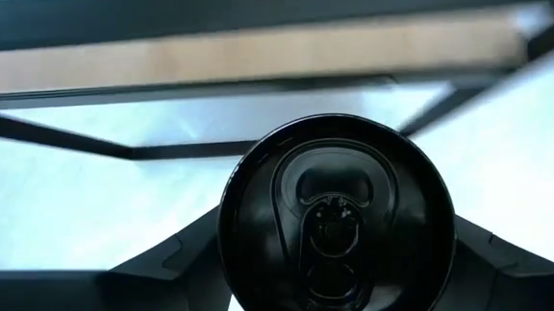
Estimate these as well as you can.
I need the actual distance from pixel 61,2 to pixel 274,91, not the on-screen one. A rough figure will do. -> approx. 7 centimeters
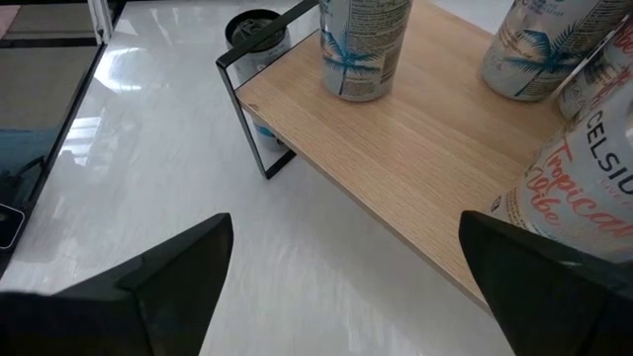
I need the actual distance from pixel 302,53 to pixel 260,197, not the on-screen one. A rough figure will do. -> approx. 18 centimeters
